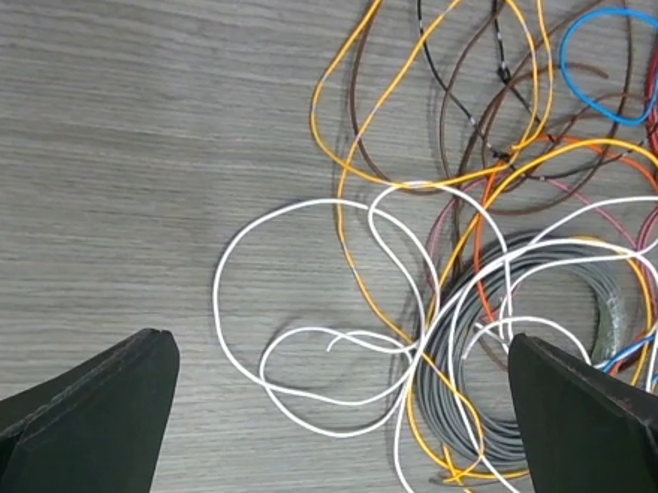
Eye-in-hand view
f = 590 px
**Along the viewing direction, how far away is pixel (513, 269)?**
Around 28.3cm

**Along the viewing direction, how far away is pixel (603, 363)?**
Around 30.4cm

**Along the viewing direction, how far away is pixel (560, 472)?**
Around 10.9cm

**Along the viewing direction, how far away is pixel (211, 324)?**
Around 25.2cm

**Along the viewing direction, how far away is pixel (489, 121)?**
Around 26.8cm

